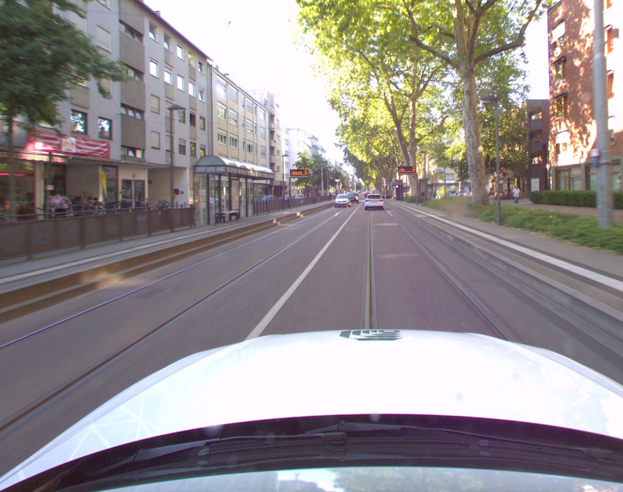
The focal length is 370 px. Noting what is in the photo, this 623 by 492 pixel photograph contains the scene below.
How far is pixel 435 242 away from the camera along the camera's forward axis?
10.5 m

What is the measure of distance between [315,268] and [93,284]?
12.2ft

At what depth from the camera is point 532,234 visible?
9359 mm

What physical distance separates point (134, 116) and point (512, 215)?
84.5 feet

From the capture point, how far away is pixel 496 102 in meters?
11.7

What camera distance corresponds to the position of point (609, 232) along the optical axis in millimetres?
6691

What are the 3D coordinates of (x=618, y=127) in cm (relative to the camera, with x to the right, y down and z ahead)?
(1993, -741, 2058)

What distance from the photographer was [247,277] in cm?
734

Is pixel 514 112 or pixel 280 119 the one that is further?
pixel 280 119

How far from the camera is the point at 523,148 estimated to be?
145 feet

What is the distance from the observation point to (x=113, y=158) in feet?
82.8

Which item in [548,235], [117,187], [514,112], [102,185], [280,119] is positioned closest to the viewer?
[548,235]

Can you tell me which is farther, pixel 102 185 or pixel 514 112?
pixel 514 112

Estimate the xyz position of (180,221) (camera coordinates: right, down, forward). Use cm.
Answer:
(-492, -103, 1518)

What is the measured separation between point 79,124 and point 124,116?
2.71 m

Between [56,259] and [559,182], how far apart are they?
34.0 m

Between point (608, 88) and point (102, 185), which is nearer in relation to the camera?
point (608, 88)

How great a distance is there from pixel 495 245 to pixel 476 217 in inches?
344

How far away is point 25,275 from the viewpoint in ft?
22.7

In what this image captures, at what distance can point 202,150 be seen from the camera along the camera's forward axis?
38429 mm

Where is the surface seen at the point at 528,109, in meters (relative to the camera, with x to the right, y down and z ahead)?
(29.53, -18.18, 44.67)

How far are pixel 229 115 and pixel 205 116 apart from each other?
6.32 metres

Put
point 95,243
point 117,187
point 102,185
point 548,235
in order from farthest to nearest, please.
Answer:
point 117,187, point 102,185, point 95,243, point 548,235
